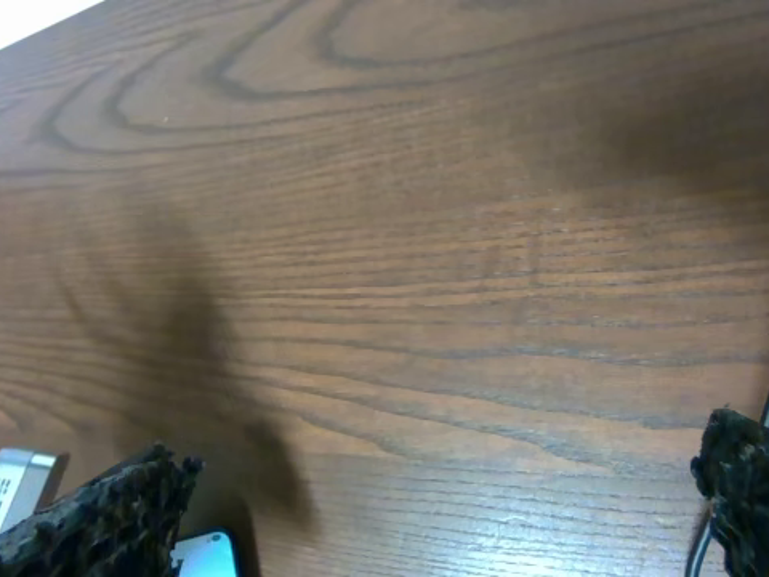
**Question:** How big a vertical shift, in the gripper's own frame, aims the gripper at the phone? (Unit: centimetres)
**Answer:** 19.1 down

